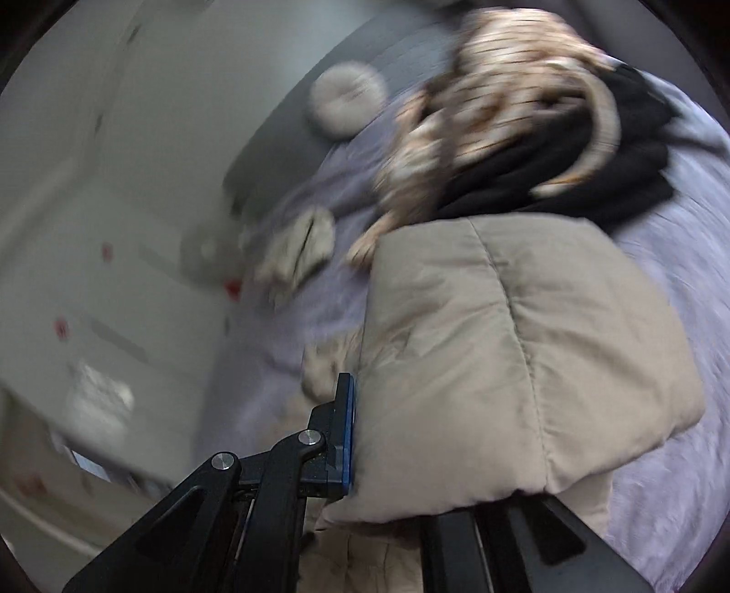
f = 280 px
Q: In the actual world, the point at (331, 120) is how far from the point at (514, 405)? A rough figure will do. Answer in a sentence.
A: The real-world distance between the point at (331, 120) and the point at (514, 405) is approximately 55 inches.
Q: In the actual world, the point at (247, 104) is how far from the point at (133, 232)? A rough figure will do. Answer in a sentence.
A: The real-world distance between the point at (247, 104) and the point at (133, 232) is approximately 55 inches.
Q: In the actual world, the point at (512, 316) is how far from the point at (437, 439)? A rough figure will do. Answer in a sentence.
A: The real-world distance between the point at (512, 316) and the point at (437, 439) is approximately 2 inches.
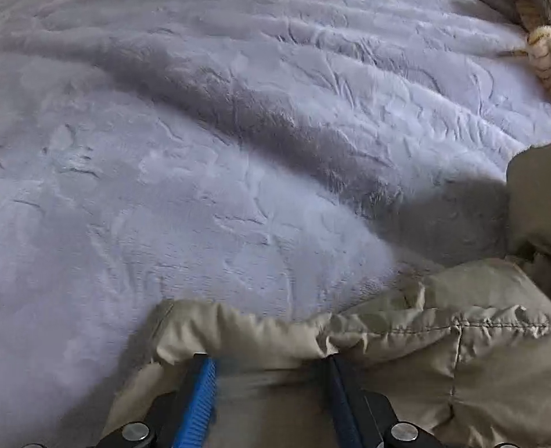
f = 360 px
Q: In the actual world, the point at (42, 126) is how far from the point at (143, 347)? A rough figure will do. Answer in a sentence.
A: The real-world distance between the point at (42, 126) and the point at (143, 347) is approximately 8 inches.
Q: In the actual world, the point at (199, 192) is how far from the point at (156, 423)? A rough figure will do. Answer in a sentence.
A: The real-world distance between the point at (199, 192) and the point at (156, 423) is approximately 5 inches.
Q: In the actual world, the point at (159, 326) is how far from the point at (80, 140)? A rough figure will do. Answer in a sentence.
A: The real-world distance between the point at (159, 326) and the point at (80, 140) is approximately 6 inches.
